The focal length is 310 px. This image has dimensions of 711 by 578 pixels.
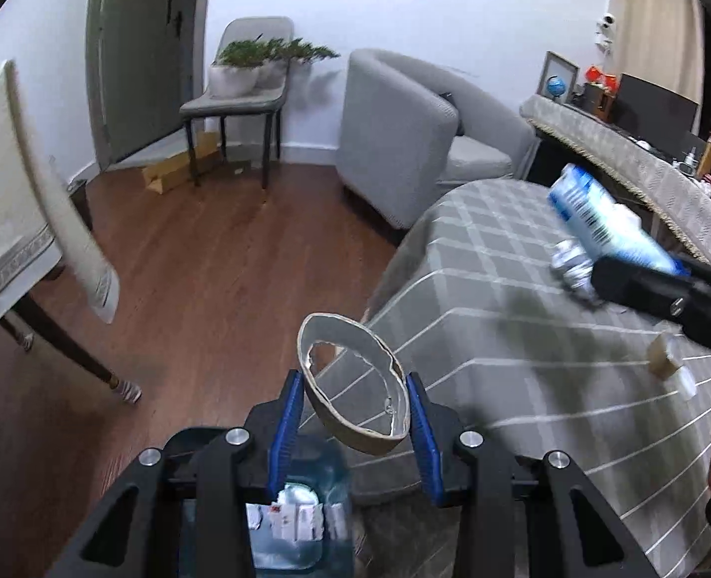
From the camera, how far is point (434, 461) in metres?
0.070

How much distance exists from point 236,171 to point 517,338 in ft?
5.153

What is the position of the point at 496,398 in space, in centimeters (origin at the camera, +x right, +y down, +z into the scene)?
(6.5, 5.0, 12.4)

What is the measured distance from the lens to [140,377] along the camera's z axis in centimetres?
60.1

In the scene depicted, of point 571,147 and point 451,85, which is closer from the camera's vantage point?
point 571,147

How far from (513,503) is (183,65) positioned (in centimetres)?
289.3

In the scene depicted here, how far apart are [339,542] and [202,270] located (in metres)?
0.843

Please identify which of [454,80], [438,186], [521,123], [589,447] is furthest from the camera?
[454,80]

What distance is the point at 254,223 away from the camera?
1.099 metres

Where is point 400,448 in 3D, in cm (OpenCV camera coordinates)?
(3.1, 10.7, 18.5)

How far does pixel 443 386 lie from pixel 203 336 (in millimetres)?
728

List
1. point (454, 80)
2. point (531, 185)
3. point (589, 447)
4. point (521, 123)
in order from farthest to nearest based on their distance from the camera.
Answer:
point (454, 80)
point (521, 123)
point (531, 185)
point (589, 447)

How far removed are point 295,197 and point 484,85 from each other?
1.165 m

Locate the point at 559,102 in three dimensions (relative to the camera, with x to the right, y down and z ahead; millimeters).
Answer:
(1101, -1024, 1153)

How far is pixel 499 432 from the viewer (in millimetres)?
114

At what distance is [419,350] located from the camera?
0.572 feet

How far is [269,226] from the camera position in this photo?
3.596ft

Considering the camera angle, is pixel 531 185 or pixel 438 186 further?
pixel 438 186

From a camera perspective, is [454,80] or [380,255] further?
[454,80]

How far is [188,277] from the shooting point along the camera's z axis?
2.824 feet

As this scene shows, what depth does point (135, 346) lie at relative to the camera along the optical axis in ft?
2.162

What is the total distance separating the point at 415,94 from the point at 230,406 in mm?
942

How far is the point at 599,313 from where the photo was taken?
184 mm
